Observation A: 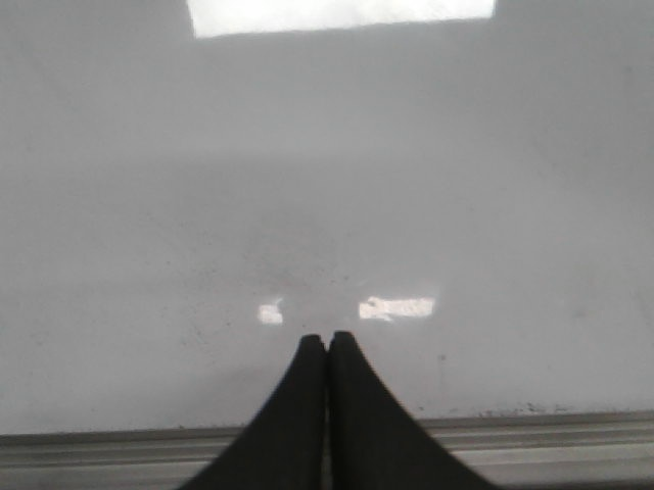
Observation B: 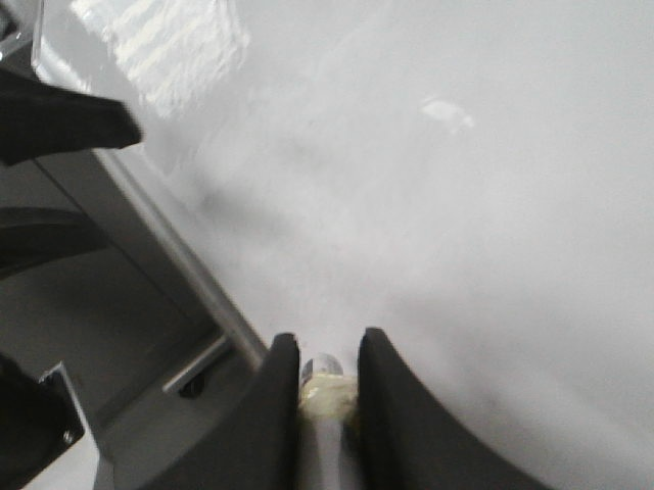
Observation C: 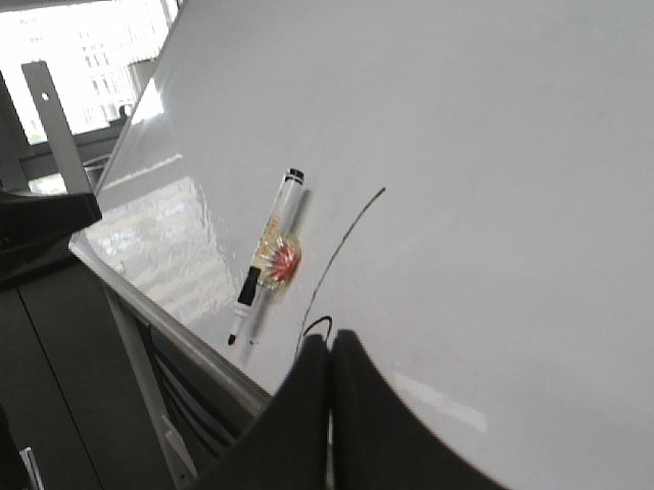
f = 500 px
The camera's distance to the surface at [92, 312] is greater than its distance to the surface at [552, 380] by 84.0 cm.
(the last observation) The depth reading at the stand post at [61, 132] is 74.6 cm.
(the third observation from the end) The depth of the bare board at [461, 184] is 14.8 cm.
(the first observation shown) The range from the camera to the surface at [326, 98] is 15.0 cm.
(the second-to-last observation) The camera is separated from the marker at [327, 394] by 9.4 cm.
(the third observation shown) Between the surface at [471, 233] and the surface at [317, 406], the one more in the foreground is the surface at [317, 406].
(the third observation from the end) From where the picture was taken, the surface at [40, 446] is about 13.9 cm away.
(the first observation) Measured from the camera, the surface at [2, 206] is 14.7 cm away.
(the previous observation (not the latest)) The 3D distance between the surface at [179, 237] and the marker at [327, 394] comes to 32.4 cm.
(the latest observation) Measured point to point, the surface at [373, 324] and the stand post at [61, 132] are 64.1 cm apart.
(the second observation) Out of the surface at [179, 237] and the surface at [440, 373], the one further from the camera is the surface at [179, 237].
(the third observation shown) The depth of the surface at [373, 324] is 31.3 cm.
